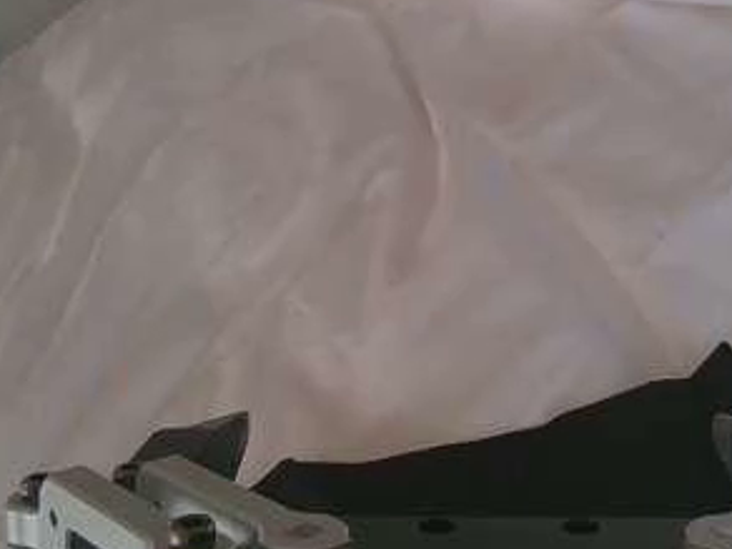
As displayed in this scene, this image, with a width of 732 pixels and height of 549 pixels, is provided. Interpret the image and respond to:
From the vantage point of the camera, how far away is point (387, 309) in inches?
17.55

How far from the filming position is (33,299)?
0.684m

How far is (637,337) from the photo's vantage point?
35.2 cm

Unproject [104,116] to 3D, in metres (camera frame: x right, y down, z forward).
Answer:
(-0.236, -0.145, 0.904)

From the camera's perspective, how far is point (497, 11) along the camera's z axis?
0.666m

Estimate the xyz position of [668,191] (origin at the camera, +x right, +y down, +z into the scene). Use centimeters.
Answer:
(12.5, -3.4, 39.7)

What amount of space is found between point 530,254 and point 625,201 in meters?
0.046

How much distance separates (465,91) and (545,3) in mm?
100

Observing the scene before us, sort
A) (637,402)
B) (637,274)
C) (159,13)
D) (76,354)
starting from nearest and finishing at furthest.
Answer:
(637,402) < (637,274) < (76,354) < (159,13)

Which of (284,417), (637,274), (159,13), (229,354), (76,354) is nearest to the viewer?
(637,274)

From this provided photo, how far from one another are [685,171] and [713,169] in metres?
0.011

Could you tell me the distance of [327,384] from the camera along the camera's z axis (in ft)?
1.449

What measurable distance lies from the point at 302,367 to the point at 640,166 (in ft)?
0.588

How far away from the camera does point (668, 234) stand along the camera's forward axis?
0.379 meters

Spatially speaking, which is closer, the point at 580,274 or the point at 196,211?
the point at 580,274

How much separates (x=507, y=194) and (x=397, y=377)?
0.328 feet

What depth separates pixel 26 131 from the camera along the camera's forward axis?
1.040m

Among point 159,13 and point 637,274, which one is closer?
point 637,274

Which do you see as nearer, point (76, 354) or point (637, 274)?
point (637, 274)

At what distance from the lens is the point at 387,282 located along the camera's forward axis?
459 millimetres

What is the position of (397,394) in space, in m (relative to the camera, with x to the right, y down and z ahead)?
(0.013, 0.049, 0.405)

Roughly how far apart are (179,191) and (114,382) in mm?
181

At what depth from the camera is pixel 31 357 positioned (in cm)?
61.9
